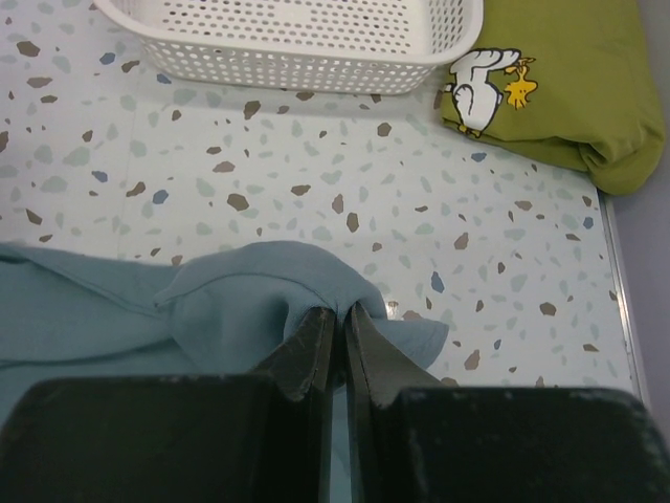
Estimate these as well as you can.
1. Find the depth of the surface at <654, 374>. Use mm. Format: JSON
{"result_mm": 437}
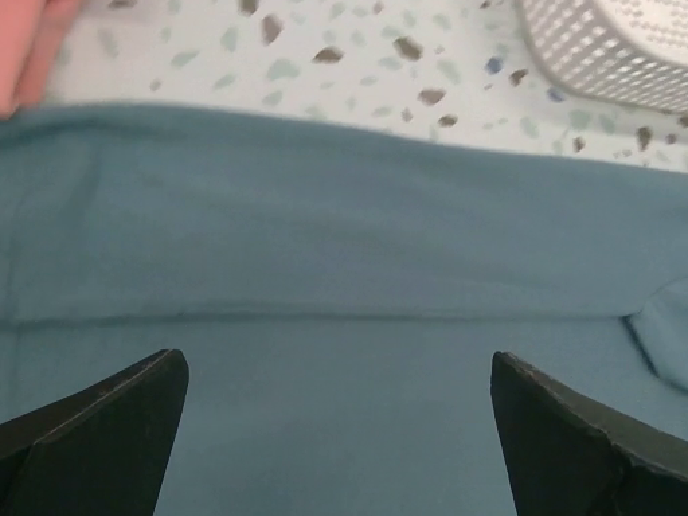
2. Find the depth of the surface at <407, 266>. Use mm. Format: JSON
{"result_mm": 330}
